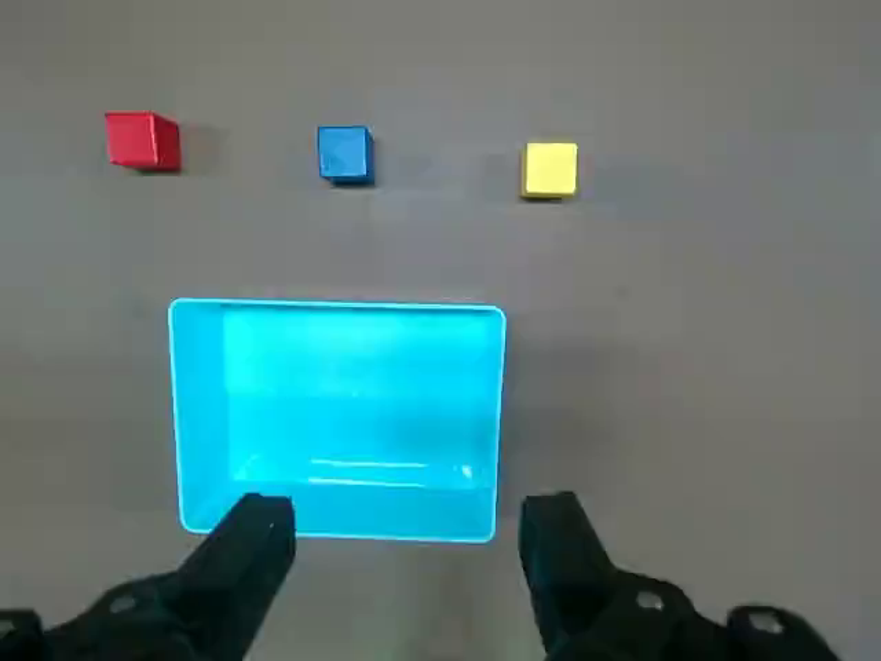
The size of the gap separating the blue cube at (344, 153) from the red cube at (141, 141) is 15.8 centimetres.
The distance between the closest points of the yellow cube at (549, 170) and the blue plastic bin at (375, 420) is 12.0 centimetres.
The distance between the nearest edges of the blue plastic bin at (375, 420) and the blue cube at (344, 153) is 12.6 centimetres.
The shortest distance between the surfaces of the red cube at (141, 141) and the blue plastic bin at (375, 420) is 13.6 centimetres.
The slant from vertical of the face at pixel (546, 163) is 89 deg.
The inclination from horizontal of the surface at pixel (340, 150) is 2 deg.
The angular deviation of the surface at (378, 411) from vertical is 90 deg.
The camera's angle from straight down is 9 deg.
